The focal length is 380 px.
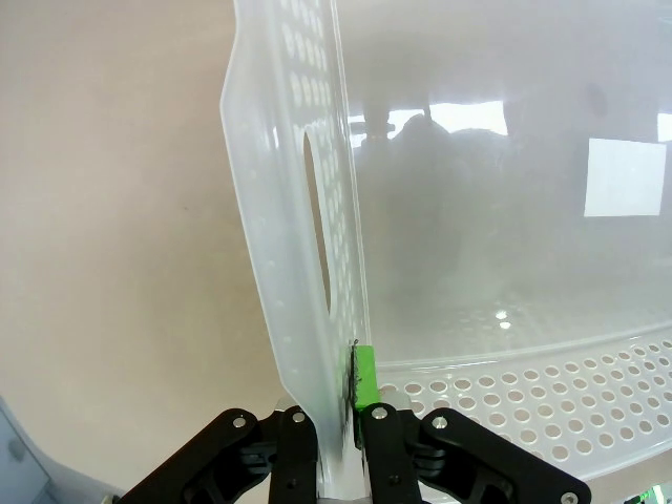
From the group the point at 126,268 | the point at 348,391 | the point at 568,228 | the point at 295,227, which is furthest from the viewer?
the point at 126,268

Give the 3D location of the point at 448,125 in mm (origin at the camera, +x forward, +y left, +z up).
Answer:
(141, -45, 53)

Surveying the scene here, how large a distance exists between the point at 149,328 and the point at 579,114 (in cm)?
25.5

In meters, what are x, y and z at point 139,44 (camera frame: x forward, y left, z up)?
(0.147, 0.095, 0.104)

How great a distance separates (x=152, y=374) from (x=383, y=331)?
0.16m

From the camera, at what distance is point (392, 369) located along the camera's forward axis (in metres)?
0.19

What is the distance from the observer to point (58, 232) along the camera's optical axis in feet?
0.65

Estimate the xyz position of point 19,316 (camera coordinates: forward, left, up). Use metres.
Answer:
(0.242, 0.270, -0.050)

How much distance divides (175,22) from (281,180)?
12.9 centimetres

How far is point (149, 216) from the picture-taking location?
183 mm

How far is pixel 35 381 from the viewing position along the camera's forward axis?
276 mm

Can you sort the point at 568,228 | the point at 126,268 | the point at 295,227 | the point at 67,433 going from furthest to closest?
the point at 67,433, the point at 126,268, the point at 568,228, the point at 295,227

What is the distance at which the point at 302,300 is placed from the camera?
0.301 ft

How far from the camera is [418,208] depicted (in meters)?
0.16

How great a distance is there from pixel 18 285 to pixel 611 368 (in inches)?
15.79

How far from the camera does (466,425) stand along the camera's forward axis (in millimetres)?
92

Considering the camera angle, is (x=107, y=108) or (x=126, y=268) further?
(x=126, y=268)

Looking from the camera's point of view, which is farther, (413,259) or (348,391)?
(413,259)

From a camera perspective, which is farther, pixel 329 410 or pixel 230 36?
pixel 230 36

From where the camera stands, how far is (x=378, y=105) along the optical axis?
5.56 inches

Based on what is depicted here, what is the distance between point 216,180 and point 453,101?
110mm

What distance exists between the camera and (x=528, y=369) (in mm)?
168

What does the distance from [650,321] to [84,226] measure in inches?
13.16
